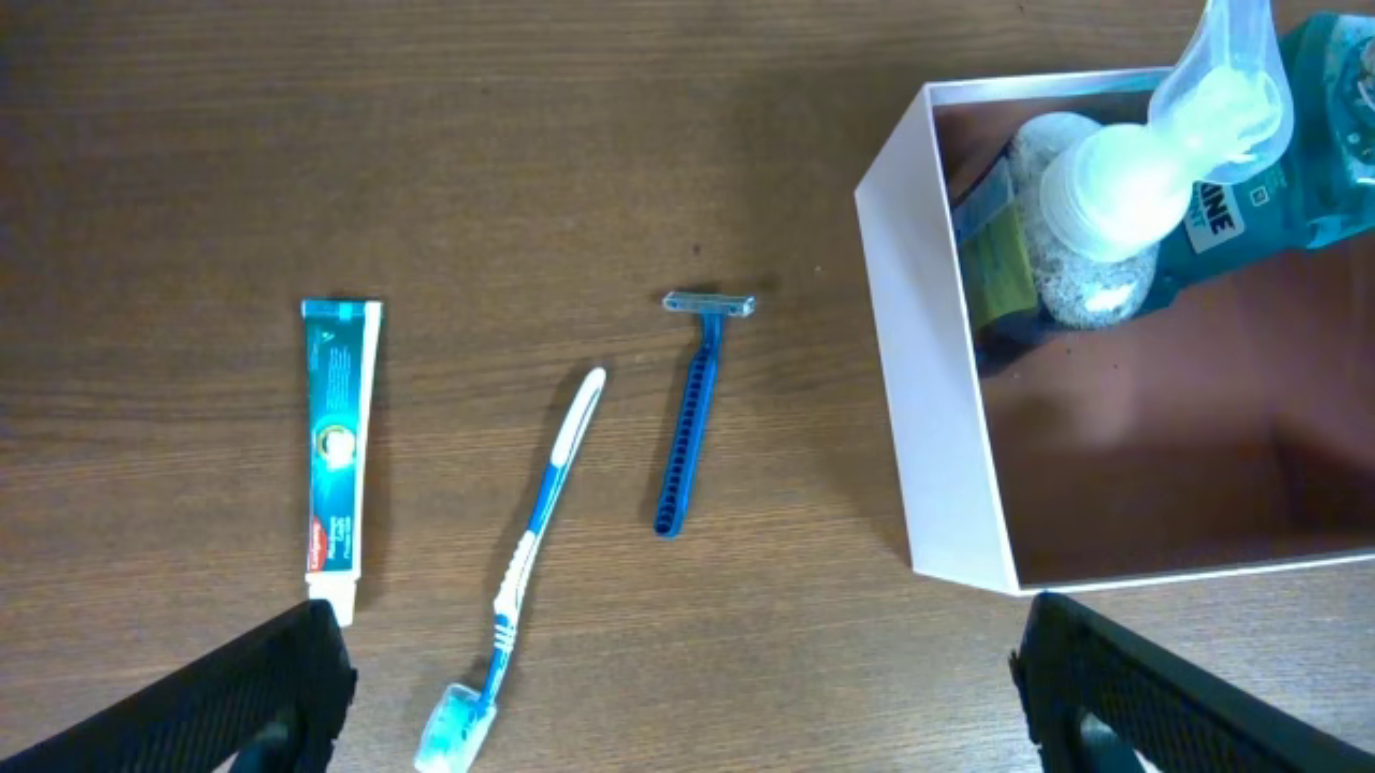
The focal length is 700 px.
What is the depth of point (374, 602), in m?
0.307
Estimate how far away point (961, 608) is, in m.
0.320
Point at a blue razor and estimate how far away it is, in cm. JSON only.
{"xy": [714, 308], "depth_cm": 32.9}
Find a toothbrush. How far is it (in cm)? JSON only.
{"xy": [465, 711], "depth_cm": 29.0}
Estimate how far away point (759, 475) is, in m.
0.326
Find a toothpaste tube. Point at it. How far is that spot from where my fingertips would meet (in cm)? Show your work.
Where the fingertips would meet: pixel (682, 635), depth ≈ 9.5 cm
Toothpaste tube: pixel (340, 321), depth ≈ 31.9 cm
Forward = object depth - fingertip depth = 31.9 - 9.5 = 22.4 cm
Right of the fingertips ≈ -15.9 cm
Down from the fingertips ≈ -6.5 cm
Distance = √(forward² + right² + down²) = √(22.4² + (-15.9)² + (-6.5)²) = 28.2 cm
